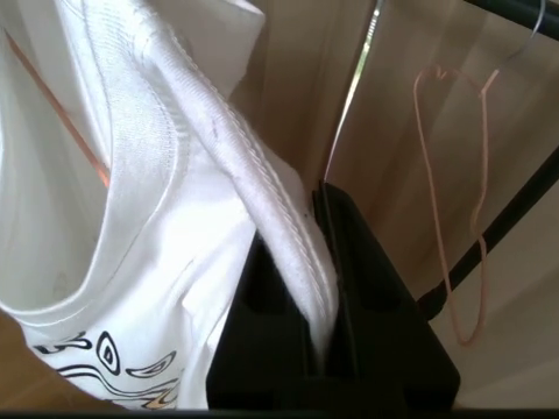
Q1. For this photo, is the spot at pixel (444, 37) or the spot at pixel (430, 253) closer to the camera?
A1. spot at pixel (444, 37)

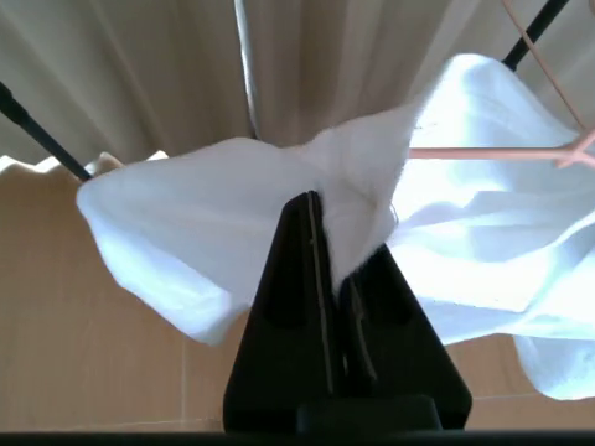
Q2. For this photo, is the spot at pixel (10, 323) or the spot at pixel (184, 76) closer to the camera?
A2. spot at pixel (184, 76)

